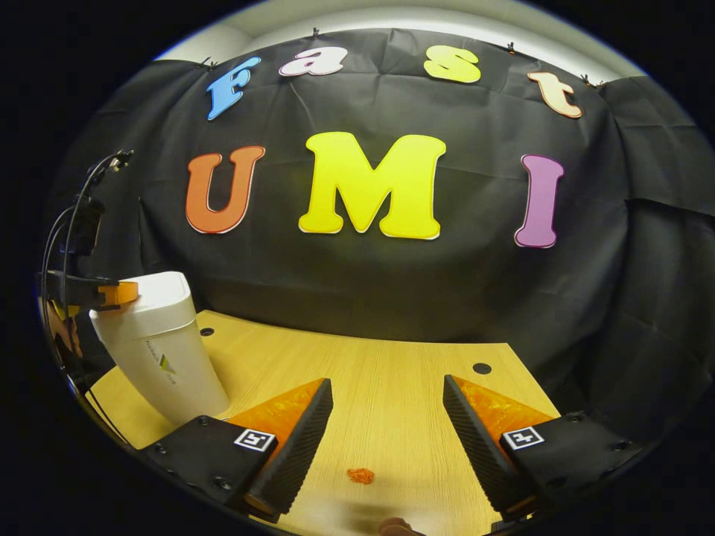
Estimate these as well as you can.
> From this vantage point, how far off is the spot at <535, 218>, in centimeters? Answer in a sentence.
In this image, the depth of the spot at <535, 218> is roughly 50.0 cm.
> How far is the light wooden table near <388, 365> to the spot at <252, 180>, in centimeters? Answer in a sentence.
The light wooden table near <388, 365> and the spot at <252, 180> are 68.1 cm apart.
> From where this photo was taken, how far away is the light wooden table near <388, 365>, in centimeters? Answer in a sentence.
In this image, the depth of the light wooden table near <388, 365> is roughly 54.2 cm.
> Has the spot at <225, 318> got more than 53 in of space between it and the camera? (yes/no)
no
